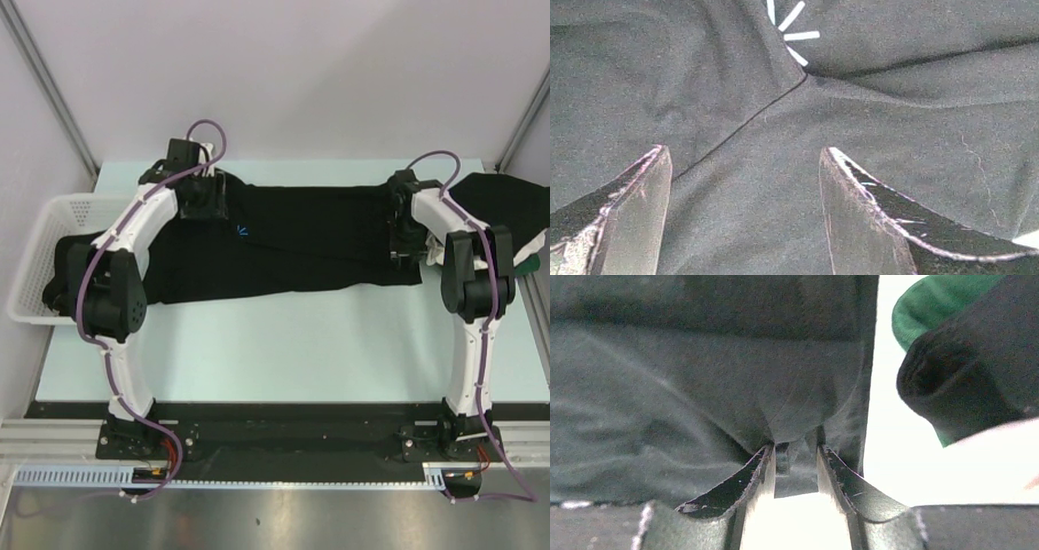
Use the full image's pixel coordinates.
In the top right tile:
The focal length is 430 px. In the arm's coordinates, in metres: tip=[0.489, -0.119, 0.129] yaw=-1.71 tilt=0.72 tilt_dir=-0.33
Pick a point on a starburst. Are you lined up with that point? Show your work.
Starburst: at (789, 37)
Going straight down, the gripper lands at: (716, 106)
Gap right in the picture ≈ 0.043 m
Gap up in the picture ≈ 0.039 m
Picture right, in the arm's axes = (cos(yaw), sin(yaw)) = (cos(-1.71), sin(-1.71)) = (-0.139, -0.990)
Picture up, in the arm's axes = (-sin(yaw), cos(yaw)) = (0.990, -0.139)
Move = gap right * picture right + gap up * picture up = 0.043 * (-0.139, -0.990) + 0.039 * (0.990, -0.139) = (0.033, -0.048) m
Goal = tip + move = (0.489, -0.119) + (0.033, -0.048) = (0.522, -0.167) m
Length of the move = sqrt(0.033^2 + (-0.048)^2) = 0.058 m
Lined up (within 0.02 m)? 0.058 >= 0.02, so no
